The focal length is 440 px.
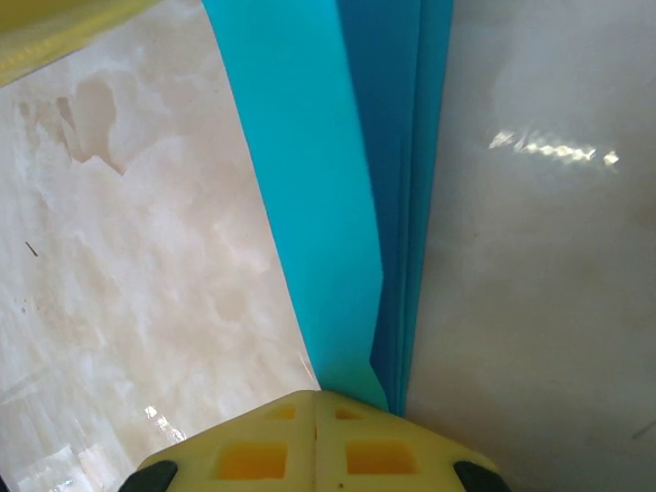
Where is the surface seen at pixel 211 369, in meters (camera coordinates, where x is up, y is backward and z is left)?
(-0.032, -0.115, 0.031)

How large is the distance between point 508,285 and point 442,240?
0.038 ft

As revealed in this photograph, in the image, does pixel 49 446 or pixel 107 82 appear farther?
pixel 49 446

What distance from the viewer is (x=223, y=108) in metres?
0.094

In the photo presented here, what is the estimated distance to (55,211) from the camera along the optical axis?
0.532ft

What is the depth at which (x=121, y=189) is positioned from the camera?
0.128 meters

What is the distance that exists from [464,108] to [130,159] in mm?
95

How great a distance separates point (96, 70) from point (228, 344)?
8.8 centimetres

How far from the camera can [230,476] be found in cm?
6.9

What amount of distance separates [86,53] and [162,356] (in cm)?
9.2

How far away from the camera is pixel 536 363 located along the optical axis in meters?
0.063

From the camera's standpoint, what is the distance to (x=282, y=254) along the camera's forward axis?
89 millimetres

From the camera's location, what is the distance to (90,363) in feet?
0.550

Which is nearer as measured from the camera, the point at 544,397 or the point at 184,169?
the point at 544,397

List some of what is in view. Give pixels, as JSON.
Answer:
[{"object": "paper", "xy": [316, 141]}]

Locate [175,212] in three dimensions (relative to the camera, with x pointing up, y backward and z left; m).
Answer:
(0.009, -0.113, 0.039)

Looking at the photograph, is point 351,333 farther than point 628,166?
Yes

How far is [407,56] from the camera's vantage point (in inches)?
2.54
